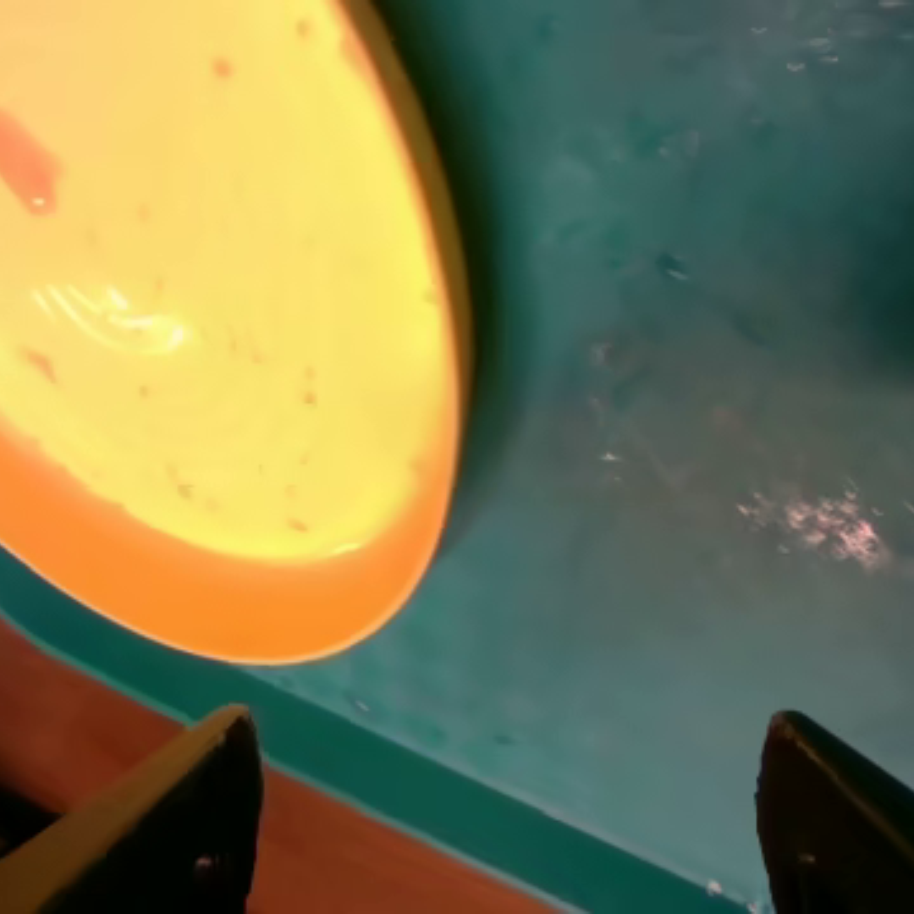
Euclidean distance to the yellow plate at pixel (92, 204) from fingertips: 13.9 cm
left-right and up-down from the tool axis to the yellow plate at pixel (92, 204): left 8.4 cm; up 4.8 cm
